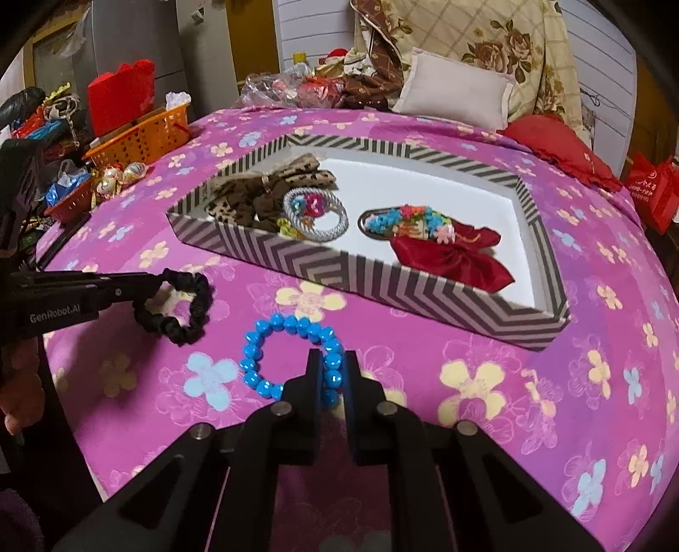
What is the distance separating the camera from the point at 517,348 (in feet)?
0.44

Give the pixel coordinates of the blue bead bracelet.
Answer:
(272,340)

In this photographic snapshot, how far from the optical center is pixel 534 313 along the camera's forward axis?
110 millimetres

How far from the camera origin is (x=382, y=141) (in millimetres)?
286

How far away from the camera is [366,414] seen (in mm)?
78

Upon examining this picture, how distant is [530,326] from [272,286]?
173mm

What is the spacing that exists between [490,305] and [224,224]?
0.592ft

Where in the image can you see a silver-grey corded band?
(316, 215)

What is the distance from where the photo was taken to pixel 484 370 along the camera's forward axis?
0.13 m

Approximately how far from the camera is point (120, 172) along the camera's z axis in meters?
0.39

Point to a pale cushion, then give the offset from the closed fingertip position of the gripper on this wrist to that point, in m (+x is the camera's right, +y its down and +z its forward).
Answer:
[454,96], offset (0.430, -0.696, 0.489)

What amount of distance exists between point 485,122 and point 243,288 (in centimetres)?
89.8

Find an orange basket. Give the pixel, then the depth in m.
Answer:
[140,140], 0.437 m

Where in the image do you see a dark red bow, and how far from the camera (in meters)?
(454,259), 0.156 meters

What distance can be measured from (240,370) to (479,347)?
0.14 m

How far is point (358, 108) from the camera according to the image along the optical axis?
786 mm

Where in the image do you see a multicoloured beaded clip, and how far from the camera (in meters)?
(408,219), 0.204 meters

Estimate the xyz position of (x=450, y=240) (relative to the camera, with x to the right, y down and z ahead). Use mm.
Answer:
(86, -35, 166)

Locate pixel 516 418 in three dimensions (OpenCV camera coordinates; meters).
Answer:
(0.106, 0.073, 0.104)

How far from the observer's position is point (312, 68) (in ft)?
2.65

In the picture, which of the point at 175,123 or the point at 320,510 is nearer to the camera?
the point at 320,510

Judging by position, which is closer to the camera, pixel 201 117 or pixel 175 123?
pixel 175 123
